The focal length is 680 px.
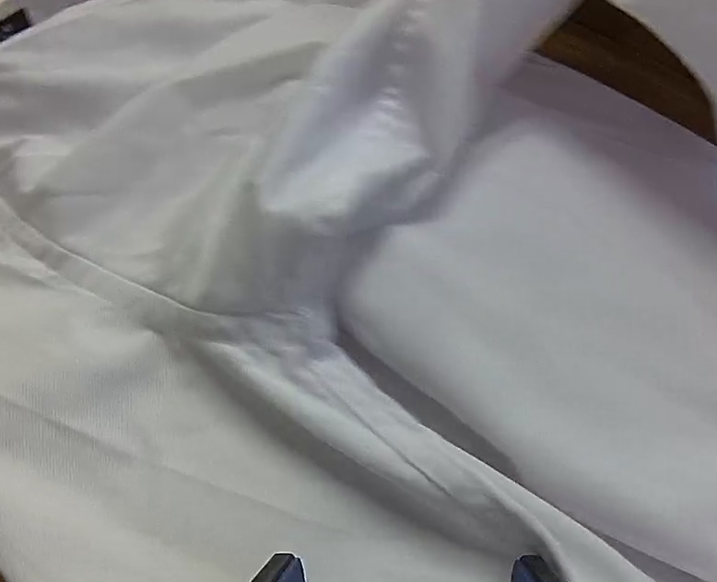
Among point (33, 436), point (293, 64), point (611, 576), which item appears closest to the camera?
point (611, 576)

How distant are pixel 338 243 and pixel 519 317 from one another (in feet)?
0.183

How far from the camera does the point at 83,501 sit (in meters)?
0.174

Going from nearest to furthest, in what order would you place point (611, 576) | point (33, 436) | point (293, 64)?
point (611, 576) → point (33, 436) → point (293, 64)

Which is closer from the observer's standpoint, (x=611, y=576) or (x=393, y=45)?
(x=611, y=576)

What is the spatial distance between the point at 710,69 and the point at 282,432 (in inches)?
6.75

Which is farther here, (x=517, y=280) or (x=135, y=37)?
(x=135, y=37)

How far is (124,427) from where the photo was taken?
0.186 meters

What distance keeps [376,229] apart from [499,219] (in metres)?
0.040

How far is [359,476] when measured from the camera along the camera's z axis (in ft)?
0.556

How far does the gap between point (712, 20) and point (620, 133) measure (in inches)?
3.32

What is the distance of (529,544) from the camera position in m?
0.154

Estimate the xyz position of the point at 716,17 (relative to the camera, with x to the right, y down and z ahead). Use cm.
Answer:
(10.7, -9.0, 18.2)

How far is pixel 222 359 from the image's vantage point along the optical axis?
0.627 ft

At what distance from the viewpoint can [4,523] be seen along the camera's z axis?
0.561 feet

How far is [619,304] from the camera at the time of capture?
19.8cm

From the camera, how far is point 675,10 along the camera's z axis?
0.193m

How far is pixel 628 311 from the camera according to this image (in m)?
0.196

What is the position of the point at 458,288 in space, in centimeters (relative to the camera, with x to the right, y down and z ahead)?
(2.9, -0.1, 19.9)

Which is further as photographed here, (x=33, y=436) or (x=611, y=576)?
(x=33, y=436)

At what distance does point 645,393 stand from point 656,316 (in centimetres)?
2.9

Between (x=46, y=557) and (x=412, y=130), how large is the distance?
166 millimetres

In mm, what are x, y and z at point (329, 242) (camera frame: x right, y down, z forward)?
(-8, -14, 196)
